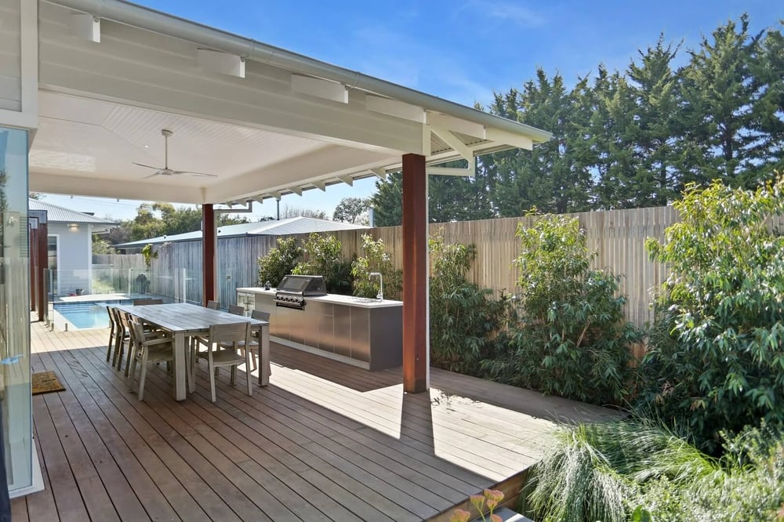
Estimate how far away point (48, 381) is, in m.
5.24
